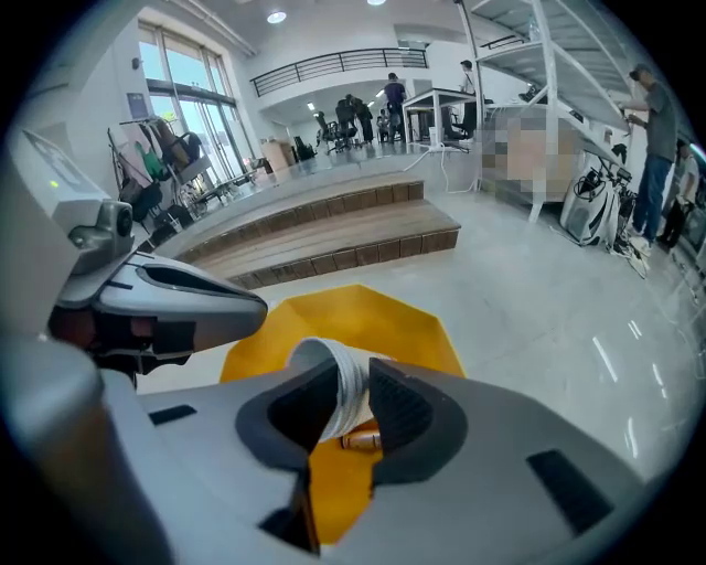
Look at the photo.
Taking depth into account, pixel (x=361, y=289) and pixel (x=382, y=206) are 0.747 m apart.
The range from the camera to pixel (x=305, y=144) is 4.912 m.
Pixel (x=469, y=151) has a depth from the camera of 0.865 m.
Depth comparison of pixel (x=361, y=289) and pixel (x=382, y=206): the farther is pixel (x=382, y=206).
The estimated depth of pixel (x=255, y=279) from the camera is 0.659 m.
